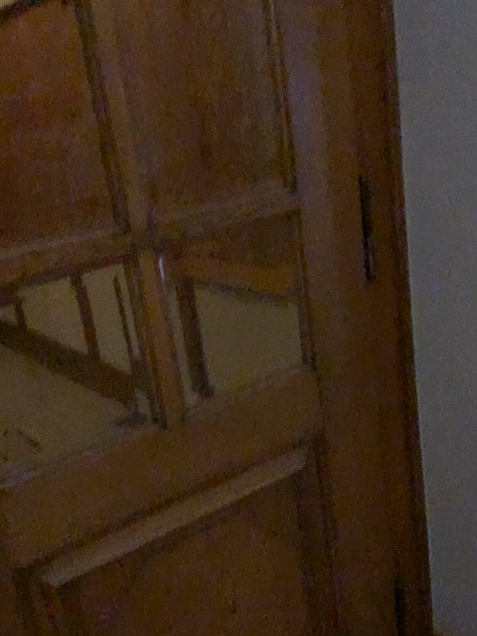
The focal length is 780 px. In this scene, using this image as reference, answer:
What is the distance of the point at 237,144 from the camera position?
2997 mm

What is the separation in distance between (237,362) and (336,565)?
5.59ft

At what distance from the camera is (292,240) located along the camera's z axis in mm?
1613

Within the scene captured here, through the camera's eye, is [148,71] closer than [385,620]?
No

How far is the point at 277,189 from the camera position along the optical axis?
2843 millimetres

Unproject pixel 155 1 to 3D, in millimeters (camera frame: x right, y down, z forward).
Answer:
(-329, -1267, 3196)

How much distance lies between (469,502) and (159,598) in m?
0.76

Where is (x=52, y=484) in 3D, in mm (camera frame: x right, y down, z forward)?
(-329, 295, 1377)

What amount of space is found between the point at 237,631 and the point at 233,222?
1719 millimetres

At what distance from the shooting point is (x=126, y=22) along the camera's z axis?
339 cm

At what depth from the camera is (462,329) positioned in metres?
1.69

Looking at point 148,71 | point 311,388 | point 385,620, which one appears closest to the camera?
point 311,388

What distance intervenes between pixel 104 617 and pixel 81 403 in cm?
352

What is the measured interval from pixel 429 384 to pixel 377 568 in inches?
18.9

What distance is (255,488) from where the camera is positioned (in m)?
1.64

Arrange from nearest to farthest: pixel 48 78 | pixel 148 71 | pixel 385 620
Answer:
pixel 385 620, pixel 148 71, pixel 48 78

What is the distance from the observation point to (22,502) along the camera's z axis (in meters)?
1.34

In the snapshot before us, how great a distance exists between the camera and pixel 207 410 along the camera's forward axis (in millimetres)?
1557

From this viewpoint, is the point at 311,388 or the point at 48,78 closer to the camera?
the point at 311,388

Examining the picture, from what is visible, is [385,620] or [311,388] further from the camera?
[385,620]

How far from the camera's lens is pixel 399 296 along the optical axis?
1.79m

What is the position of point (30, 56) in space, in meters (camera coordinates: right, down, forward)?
(-1.17, -1.47, 4.48)

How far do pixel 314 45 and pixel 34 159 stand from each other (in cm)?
360
